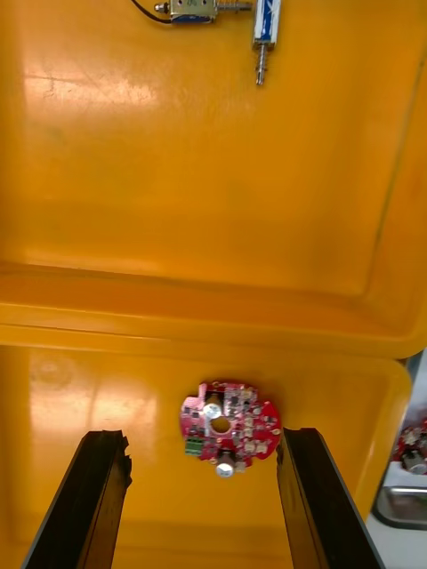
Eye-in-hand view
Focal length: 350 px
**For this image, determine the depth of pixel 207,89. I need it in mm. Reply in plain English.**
Along the camera's viewing axis, pixel 207,89 is 239 millimeters out.

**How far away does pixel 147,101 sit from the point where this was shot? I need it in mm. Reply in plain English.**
Seen from the camera, pixel 147,101 lies at a depth of 241 millimeters.

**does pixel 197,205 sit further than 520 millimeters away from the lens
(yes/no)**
no

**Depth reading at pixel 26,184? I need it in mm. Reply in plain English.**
The camera is separated from pixel 26,184 by 257 millimeters.

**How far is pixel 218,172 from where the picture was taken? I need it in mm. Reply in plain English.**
From where the picture was taken, pixel 218,172 is about 256 millimeters away.

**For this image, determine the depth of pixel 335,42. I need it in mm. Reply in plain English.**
From the viewpoint of this photo, pixel 335,42 is 231 millimeters away.

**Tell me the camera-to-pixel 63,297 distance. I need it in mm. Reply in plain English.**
Looking through the camera, pixel 63,297 is about 237 millimeters away.

